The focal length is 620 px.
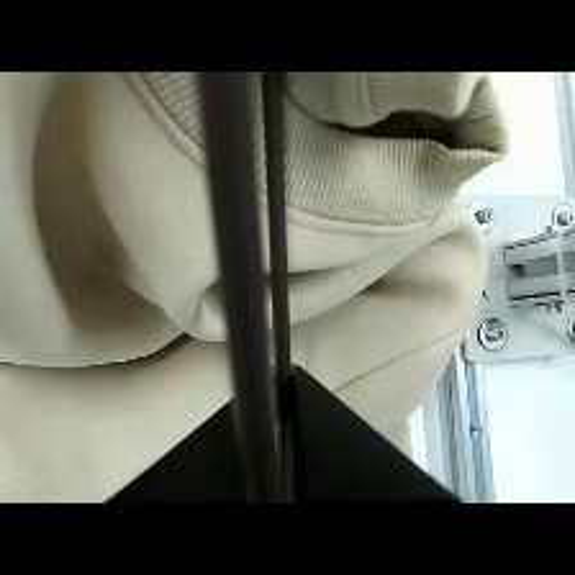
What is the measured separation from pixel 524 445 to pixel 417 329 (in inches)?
6.67

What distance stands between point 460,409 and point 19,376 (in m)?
0.242

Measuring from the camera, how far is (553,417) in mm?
388

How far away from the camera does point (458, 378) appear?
14.16 inches

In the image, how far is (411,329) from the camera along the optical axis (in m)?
0.261

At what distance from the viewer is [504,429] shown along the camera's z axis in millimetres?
373

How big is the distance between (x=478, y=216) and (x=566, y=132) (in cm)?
10.8

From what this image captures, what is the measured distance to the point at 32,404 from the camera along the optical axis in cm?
25.2

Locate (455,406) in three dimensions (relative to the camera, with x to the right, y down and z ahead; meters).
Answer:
(0.109, 0.064, 0.358)

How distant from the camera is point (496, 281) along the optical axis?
368 millimetres

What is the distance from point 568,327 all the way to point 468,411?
91 mm

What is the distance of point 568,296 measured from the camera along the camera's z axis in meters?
0.330

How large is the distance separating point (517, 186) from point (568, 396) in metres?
0.139

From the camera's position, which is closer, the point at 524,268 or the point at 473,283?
the point at 473,283

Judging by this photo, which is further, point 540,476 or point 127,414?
point 540,476

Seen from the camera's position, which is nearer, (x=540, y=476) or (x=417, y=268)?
(x=417, y=268)

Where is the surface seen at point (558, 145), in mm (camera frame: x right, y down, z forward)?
(192, -101, 409)

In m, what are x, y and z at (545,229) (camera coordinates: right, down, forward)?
(0.158, -0.038, 0.351)

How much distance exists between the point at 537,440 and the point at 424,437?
84 millimetres

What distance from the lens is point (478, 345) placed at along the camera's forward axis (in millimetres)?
362

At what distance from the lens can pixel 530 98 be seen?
15.84 inches
